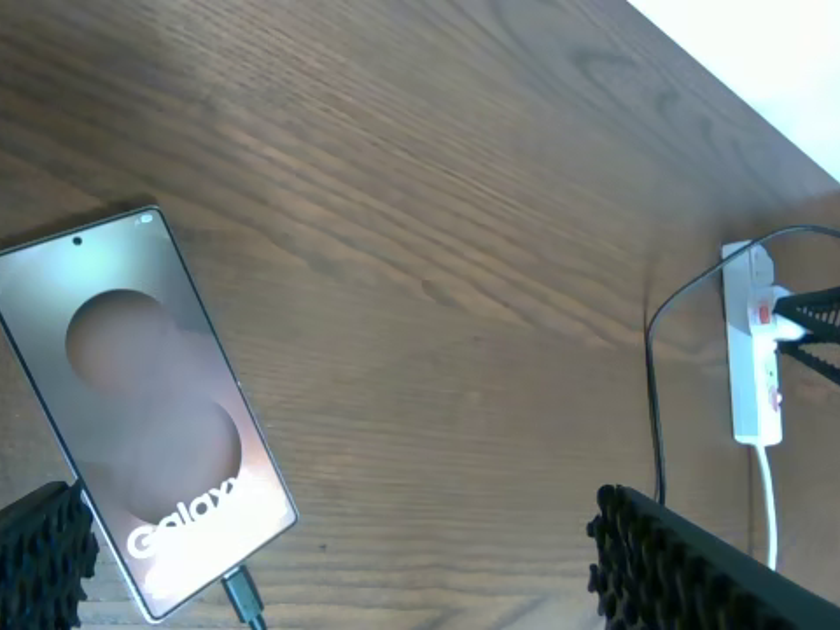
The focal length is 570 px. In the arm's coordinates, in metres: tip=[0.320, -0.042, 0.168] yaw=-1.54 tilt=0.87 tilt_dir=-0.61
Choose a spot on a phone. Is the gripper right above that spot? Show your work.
Phone: pixel (93, 296)
Spot straight below the gripper: (111, 463)
Gap right in the picture ~ -0.014 m
Gap up in the picture ~ 0.068 m
Picture right, in the arm's axes = (cos(yaw), sin(yaw)) = (cos(-1.54), sin(-1.54)) = (0.031, -1.000)
Picture up, in the arm's axes = (-sin(yaw), cos(yaw)) = (1.000, 0.031)
Move = gap right * picture right + gap up * picture up = -0.014 * (0.031, -1.000) + 0.068 * (1.000, 0.031) = (0.068, 0.016) m
Goal = tip + move = (0.320, -0.042) + (0.068, 0.016) = (0.388, -0.026) m
Length of the move = sqrt(0.068**2 + 0.016**2) = 0.070 m
Lined up (within 0.02 m)? 0.070 >= 0.02, so no
